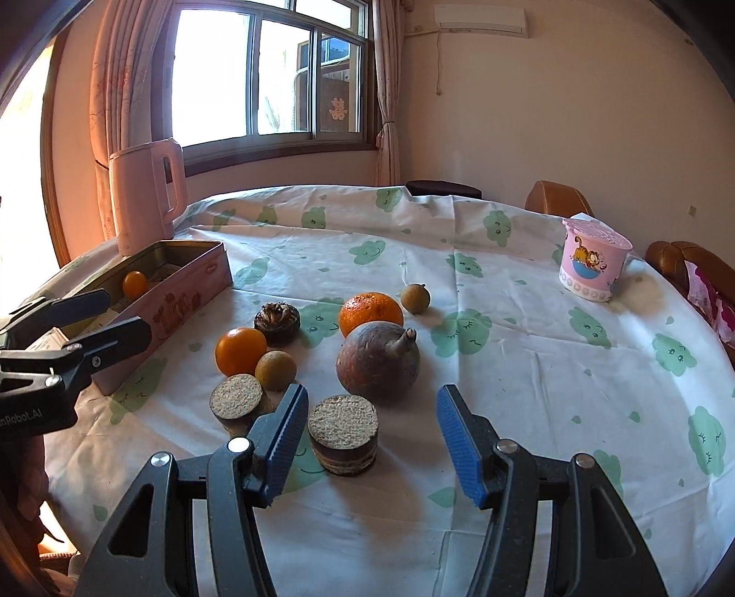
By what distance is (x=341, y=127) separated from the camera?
187.9 centimetres

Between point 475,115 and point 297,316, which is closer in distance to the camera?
point 297,316

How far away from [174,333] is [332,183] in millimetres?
1911

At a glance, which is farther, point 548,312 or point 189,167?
point 189,167

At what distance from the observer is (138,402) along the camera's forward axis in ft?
0.474

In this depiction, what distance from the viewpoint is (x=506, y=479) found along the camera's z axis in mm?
61

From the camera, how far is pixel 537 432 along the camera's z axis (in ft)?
0.461

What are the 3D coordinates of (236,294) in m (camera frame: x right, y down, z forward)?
(-0.138, -0.023, 0.267)

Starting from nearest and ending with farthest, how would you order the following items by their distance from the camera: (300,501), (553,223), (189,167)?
(300,501)
(553,223)
(189,167)

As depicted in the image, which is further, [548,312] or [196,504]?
[548,312]

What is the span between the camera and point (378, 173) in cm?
219.7

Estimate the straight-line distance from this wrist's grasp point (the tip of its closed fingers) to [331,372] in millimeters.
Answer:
64

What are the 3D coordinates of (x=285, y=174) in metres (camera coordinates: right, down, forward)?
(-0.512, -0.847, 1.479)

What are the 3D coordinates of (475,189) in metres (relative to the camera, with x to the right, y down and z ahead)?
(0.825, -1.004, 1.960)

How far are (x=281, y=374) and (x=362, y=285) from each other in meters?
0.147

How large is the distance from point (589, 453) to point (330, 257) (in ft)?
1.095

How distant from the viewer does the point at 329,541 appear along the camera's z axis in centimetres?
9.5

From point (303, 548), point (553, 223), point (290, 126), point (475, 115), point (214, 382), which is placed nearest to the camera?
point (303, 548)

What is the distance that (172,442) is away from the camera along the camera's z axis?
0.417 feet

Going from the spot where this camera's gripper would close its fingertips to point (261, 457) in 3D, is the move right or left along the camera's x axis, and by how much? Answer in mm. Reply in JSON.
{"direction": "left", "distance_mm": 32}

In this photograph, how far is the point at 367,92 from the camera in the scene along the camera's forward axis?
70.21 inches

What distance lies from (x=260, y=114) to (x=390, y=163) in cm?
120.5

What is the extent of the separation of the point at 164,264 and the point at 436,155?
2.469 metres

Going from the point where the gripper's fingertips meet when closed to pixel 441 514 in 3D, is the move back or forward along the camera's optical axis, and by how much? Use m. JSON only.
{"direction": "back", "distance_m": 0.024}

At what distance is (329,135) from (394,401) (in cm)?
210.2

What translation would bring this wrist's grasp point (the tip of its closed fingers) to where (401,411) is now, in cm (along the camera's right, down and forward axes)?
(1.7, 1.9, 3.0)

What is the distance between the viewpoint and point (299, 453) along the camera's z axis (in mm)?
136
